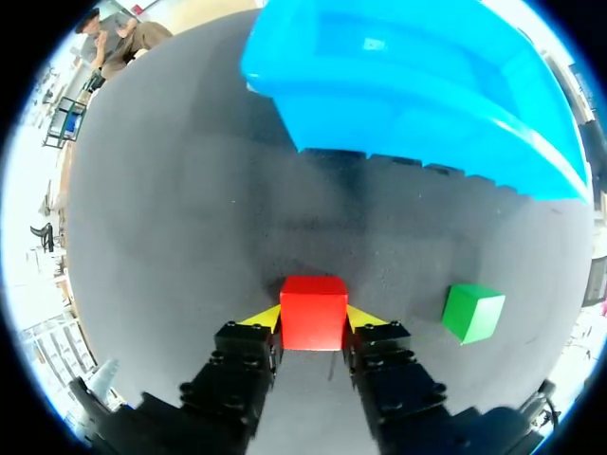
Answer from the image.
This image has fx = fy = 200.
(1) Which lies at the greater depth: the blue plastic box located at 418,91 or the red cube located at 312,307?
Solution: the red cube
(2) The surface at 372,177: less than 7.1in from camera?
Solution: yes
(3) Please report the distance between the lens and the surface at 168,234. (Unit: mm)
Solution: 110mm
